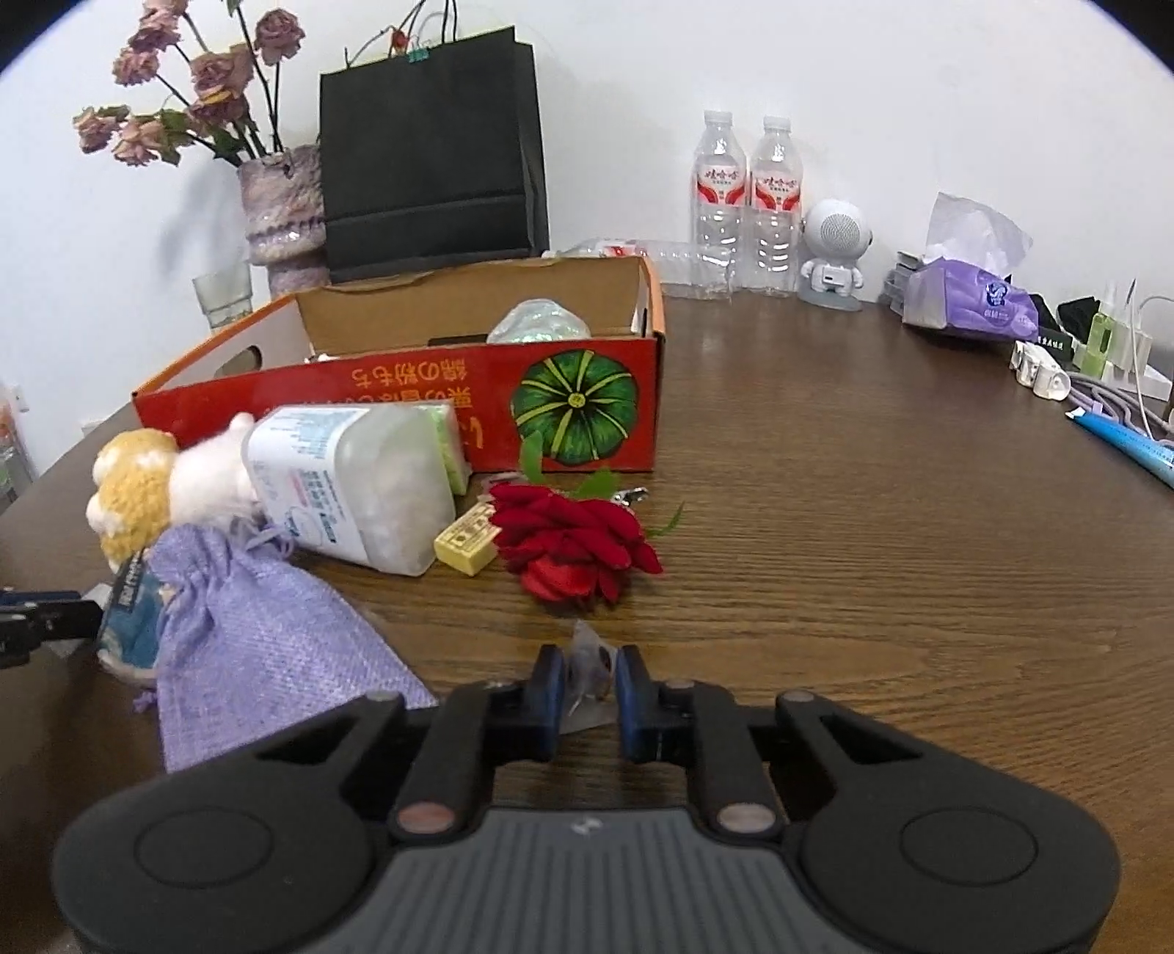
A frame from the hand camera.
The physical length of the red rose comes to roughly 57 millimetres.
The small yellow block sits 219 millimetres from the camera.
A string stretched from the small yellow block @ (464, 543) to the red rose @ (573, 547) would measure 62 millimetres.
